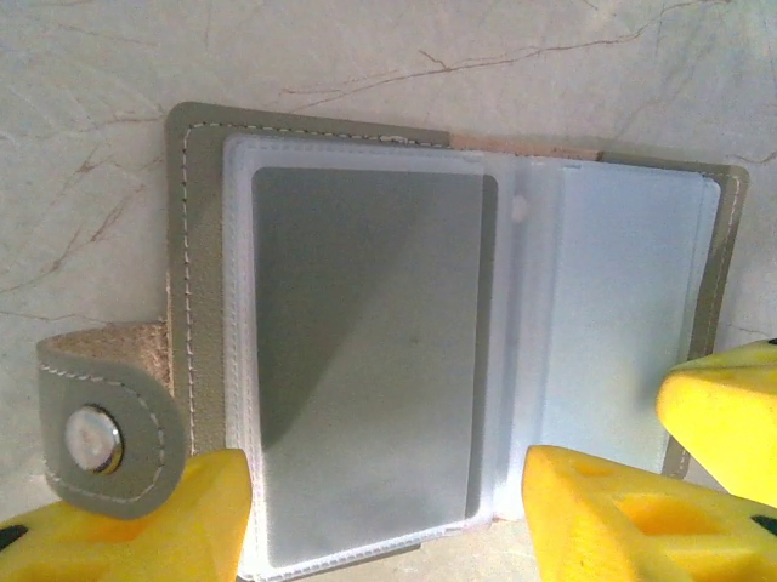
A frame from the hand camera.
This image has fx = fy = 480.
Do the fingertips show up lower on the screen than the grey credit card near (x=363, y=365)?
yes
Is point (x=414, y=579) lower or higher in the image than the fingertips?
lower
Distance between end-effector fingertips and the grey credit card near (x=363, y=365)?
roughly 0.9 inches
